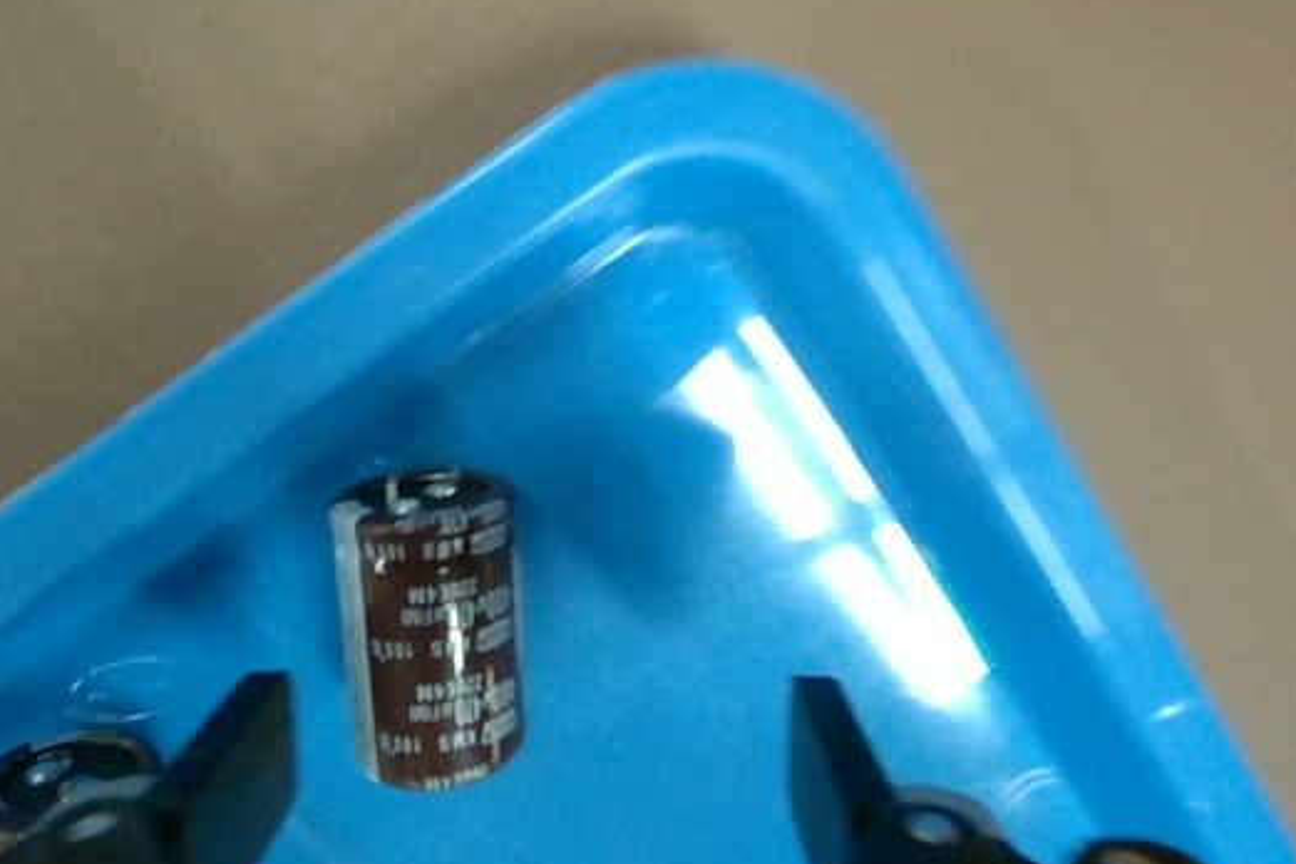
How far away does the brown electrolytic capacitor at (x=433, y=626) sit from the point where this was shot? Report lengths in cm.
About 14.6 centimeters
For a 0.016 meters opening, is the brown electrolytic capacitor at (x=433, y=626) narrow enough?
No
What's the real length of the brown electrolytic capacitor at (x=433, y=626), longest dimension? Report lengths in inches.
About 2.0 inches
